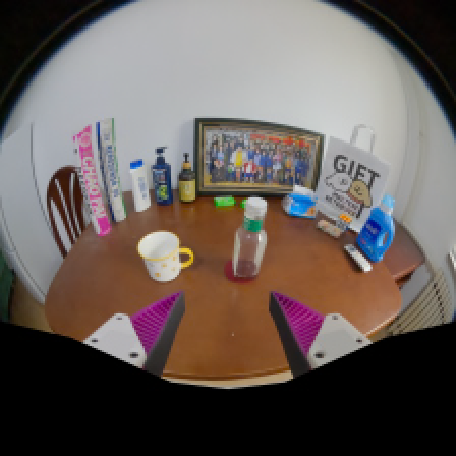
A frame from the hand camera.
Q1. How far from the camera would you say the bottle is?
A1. Roughly 34.3 cm

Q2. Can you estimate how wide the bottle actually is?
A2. Roughly 6.1 cm

